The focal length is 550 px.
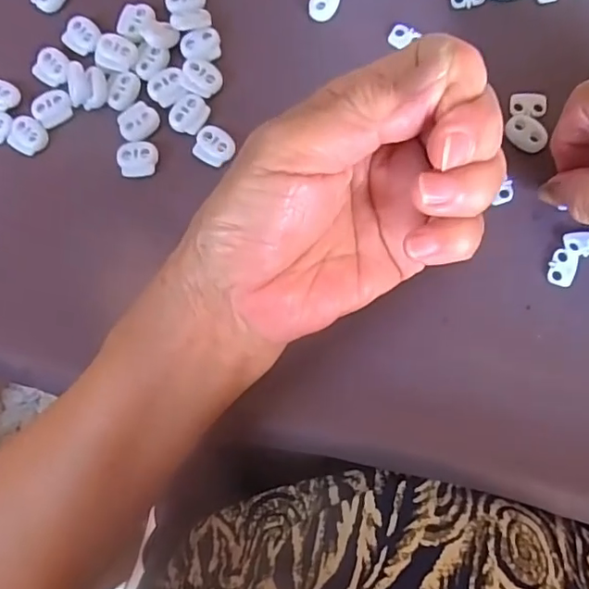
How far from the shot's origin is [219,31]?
32.2 centimetres

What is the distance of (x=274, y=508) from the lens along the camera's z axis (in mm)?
297

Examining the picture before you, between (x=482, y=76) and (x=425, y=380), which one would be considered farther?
(x=425, y=380)

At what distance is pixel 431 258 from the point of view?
0.185 meters

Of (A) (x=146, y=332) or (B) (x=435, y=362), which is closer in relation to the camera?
(A) (x=146, y=332)

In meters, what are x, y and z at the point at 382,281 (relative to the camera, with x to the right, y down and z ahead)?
(0.034, -0.005, 0.214)

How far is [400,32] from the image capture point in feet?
1.016

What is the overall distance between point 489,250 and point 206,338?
155 millimetres

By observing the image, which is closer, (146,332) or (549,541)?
(146,332)

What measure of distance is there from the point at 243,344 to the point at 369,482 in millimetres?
128

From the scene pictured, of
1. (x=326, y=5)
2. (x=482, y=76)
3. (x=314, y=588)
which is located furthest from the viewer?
(x=326, y=5)

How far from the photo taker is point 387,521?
0.265 m

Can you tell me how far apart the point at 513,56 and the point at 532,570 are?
26.4 centimetres

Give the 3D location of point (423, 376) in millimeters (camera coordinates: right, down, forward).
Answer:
(65, 42, 273)

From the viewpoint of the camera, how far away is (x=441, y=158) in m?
0.170

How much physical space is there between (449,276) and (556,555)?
14.7 cm

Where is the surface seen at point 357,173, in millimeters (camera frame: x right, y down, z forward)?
(23, -44, 205)

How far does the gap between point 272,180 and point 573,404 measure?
18.9cm

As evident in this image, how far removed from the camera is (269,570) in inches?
10.45

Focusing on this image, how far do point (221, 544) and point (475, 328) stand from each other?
17.9cm

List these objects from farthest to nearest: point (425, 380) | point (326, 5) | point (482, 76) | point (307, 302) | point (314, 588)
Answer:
point (326, 5) > point (425, 380) > point (314, 588) > point (307, 302) > point (482, 76)

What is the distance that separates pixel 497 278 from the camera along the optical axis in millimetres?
276

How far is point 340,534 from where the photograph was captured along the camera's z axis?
265mm
